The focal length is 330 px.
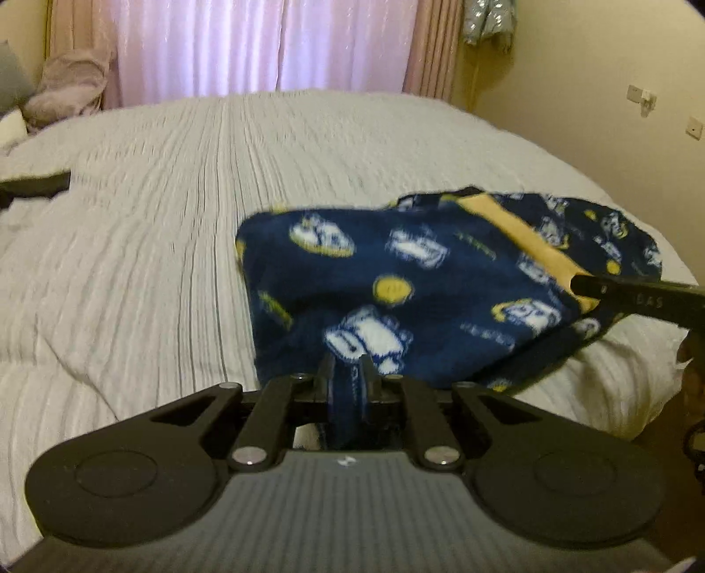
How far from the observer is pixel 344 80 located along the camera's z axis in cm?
177.8

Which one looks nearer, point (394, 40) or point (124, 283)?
point (124, 283)

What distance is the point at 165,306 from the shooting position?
0.814 ft

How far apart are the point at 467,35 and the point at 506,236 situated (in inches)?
84.06

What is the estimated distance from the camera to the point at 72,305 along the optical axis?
218mm

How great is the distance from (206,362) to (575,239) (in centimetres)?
46.1

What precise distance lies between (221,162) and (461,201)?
0.435 metres

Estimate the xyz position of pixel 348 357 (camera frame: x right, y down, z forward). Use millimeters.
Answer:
(1, 42, 181)

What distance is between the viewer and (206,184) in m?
0.473

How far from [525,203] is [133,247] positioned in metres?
0.508

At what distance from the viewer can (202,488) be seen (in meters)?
0.047

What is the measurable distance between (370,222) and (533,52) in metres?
2.243

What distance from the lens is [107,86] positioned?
1.216 meters

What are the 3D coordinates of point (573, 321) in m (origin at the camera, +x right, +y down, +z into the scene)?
(0.198, 0.035, 0.234)

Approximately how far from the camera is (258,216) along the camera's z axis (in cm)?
28.7

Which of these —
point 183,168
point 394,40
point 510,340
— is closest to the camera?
point 510,340

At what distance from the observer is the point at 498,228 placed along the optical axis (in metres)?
0.308

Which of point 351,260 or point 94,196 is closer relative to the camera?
point 351,260

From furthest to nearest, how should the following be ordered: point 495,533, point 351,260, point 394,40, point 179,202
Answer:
1. point 394,40
2. point 179,202
3. point 351,260
4. point 495,533

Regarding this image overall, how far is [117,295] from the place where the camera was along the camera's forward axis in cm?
24.3

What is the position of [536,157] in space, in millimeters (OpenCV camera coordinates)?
(599, -393, 854)

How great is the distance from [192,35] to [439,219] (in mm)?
1883

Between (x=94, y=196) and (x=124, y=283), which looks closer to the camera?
(x=124, y=283)
